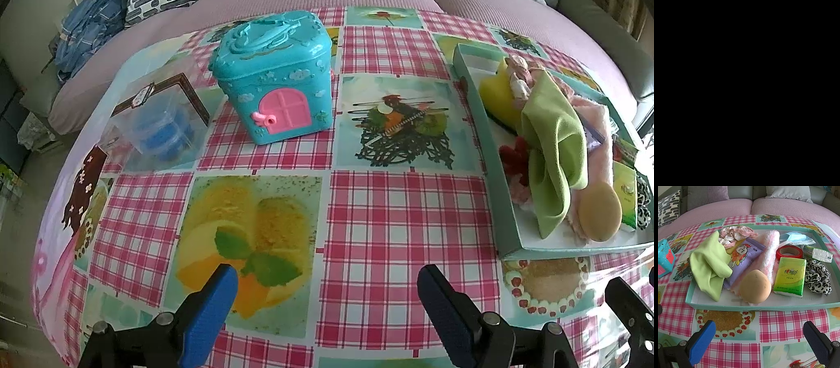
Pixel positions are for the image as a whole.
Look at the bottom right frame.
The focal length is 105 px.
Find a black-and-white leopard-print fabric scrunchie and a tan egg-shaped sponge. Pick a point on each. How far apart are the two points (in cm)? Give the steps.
Black-and-white leopard-print fabric scrunchie: pixel (818, 277), depth ~ 16.4 cm
Tan egg-shaped sponge: pixel (756, 287), depth ~ 15.8 cm
Gap across the image ~ 11.1 cm
Depth gap = 16.4 - 15.8 = 0.6 cm
Distance = sqrt(gap across the image**2 + depth gap**2) = sqrt(11.1**2 + 0.6**2) = 11.1 cm
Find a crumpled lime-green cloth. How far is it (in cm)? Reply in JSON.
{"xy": [707, 265], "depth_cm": 15.8}
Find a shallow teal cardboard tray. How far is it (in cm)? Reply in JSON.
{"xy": [834, 273], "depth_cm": 19.0}
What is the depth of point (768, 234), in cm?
18.0
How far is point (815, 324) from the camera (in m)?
0.160
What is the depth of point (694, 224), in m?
0.403
